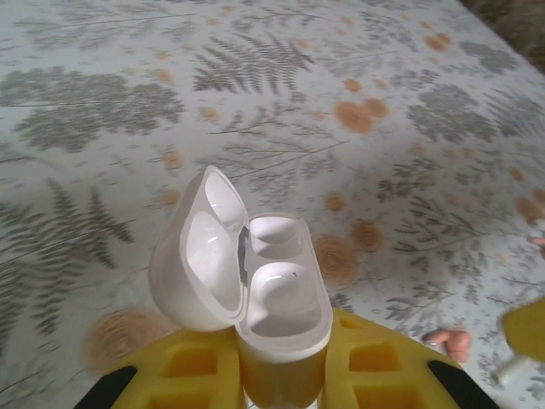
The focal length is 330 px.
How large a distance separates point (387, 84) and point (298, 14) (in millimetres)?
152

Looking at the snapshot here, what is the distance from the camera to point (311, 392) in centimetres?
7.0

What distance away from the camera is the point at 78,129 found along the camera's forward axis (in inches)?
9.59

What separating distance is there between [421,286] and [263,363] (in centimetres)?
23.2

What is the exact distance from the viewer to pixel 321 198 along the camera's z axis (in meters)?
0.28

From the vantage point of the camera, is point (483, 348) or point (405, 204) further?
point (405, 204)

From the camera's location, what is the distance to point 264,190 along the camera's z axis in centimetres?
26.5

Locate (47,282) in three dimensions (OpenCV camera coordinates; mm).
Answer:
(-129, 44, 185)

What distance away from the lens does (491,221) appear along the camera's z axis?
0.33m

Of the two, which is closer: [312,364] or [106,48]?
[312,364]

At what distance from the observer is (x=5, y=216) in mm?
196

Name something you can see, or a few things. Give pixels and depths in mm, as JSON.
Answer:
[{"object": "white case", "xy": [272, 294], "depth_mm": 79}]

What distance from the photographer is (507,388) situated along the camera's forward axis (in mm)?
237

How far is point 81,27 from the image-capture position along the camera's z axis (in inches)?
11.82

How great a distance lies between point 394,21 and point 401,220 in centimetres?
38.2

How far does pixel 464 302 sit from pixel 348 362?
247 millimetres

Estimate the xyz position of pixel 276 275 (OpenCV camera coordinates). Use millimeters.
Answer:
(0, 18, 83)

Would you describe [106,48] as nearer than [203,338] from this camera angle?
No
